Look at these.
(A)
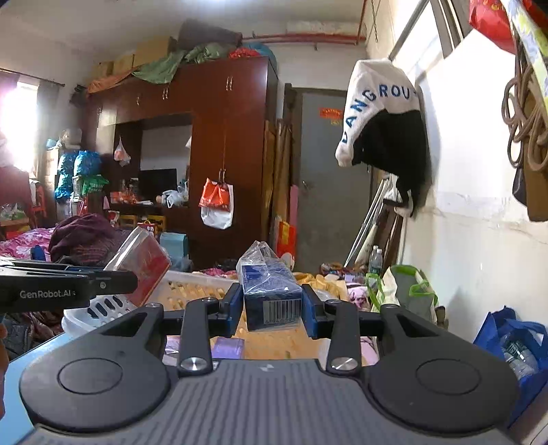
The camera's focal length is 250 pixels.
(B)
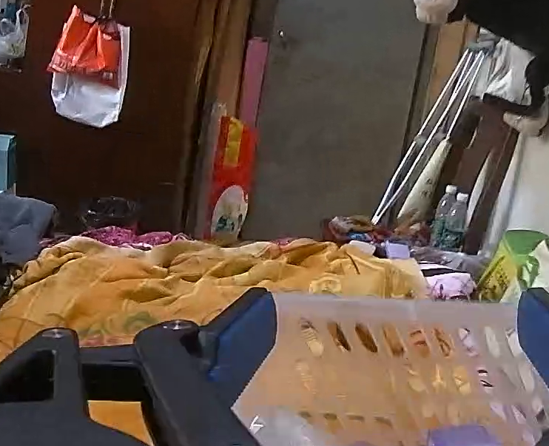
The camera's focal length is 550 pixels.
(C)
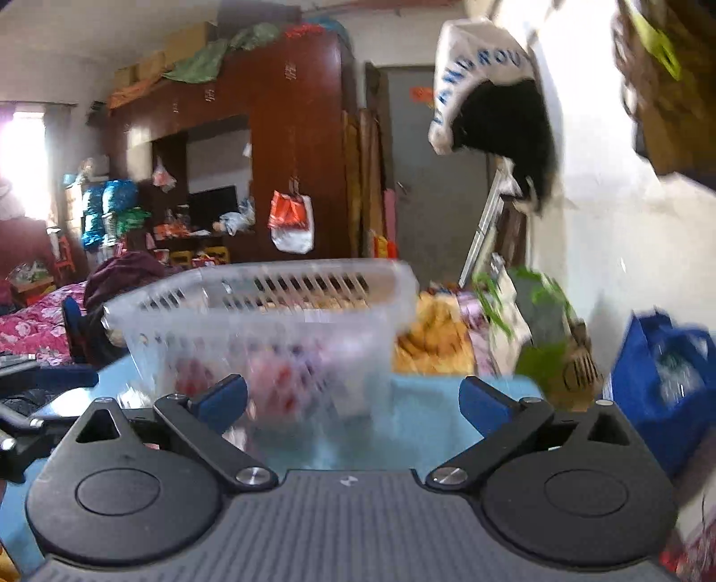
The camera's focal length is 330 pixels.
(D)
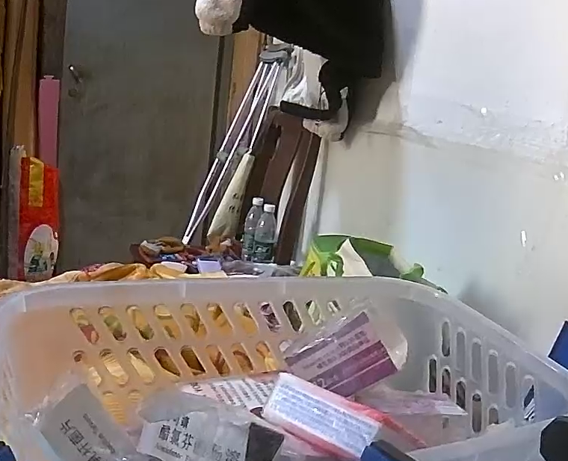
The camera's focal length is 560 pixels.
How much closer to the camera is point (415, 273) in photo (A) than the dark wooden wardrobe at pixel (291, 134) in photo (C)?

1.52 m.

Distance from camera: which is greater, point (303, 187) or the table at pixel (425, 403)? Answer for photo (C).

Point (303, 187).

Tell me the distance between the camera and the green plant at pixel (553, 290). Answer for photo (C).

0.72 m.

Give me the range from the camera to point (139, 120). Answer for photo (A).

2.58 m.

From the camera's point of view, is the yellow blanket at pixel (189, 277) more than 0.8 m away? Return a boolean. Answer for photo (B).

True

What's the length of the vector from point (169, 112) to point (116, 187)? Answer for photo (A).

1.19 m.

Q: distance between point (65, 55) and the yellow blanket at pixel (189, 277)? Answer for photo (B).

1.42 m.

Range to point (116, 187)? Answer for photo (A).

2.80 m.

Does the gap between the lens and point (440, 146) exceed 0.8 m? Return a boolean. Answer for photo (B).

True

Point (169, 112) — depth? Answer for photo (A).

2.44 m.

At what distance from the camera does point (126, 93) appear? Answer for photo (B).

2.27 m.

